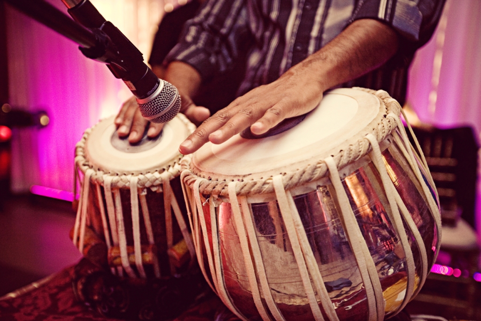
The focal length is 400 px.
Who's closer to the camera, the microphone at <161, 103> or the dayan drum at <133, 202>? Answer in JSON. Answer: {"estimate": "microphone"}
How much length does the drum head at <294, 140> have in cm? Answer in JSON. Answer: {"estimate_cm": 22.1}
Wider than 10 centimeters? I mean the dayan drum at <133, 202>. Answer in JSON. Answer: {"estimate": true}
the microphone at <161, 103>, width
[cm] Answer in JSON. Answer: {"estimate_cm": 5.0}
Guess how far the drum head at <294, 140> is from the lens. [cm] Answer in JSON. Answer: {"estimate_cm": 45.2}
